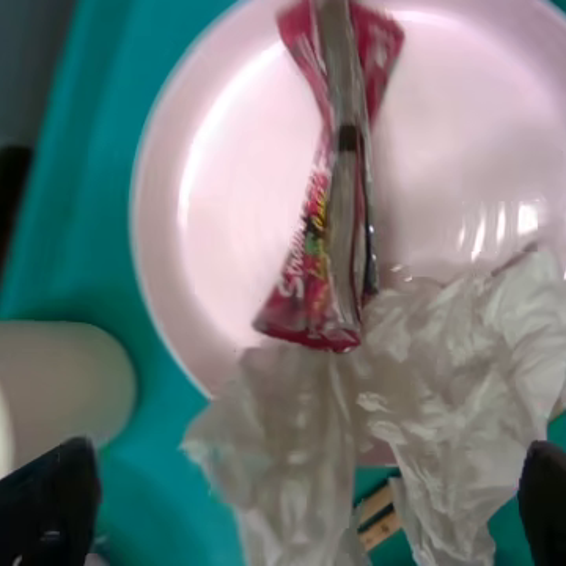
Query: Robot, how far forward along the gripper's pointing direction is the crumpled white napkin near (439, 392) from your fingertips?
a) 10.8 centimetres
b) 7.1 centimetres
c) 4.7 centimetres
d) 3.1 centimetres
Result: b
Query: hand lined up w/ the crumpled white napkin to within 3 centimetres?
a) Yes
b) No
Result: b
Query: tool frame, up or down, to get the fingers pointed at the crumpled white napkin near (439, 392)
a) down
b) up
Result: a
